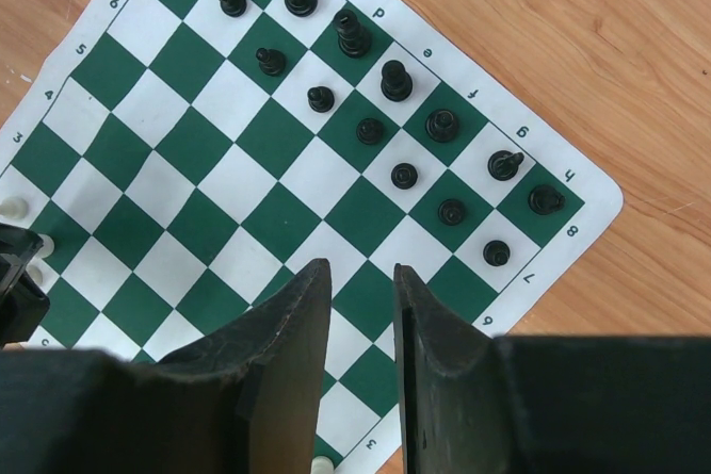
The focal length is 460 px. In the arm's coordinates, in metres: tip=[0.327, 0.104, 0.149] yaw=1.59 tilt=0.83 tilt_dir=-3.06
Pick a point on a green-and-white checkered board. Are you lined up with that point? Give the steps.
Green-and-white checkered board: pixel (195, 185)
Spot straight below the gripper: (385, 235)
Offset right in the image ≈ -0.121 m
Offset up in the image ≈ 0.031 m
Image right, in the arm's axes = (cos(yaw), sin(yaw)) = (cos(1.59), sin(1.59)) = (-0.019, 1.000)
Image up, in the arm's axes = (-sin(yaw), cos(yaw)) = (-1.000, -0.019)
Move = offset right * image right + offset up * image up = -0.121 * (-0.019, 1.000) + 0.031 * (-1.000, -0.019) = (-0.029, -0.122) m
Goal = tip + move = (0.327, 0.104) + (-0.029, -0.122) = (0.298, -0.018) m
Distance to move = sqrt((-0.029)^2 + (-0.122)^2) = 0.125 m
Lined up (within 0.02 m)? 0.125 >= 0.02, so no
